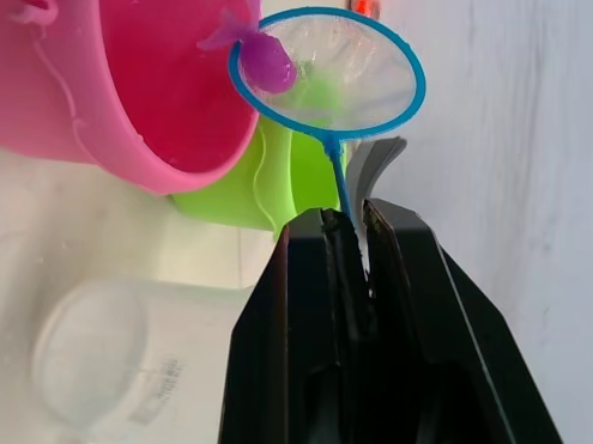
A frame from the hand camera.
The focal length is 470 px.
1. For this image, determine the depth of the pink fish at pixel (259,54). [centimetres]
17.8cm
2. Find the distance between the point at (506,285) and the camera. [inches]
29.9in
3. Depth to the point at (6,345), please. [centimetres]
22.0cm
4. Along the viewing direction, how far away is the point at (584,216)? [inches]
27.2in
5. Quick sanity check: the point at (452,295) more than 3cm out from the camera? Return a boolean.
True
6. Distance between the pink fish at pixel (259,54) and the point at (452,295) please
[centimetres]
14.0cm
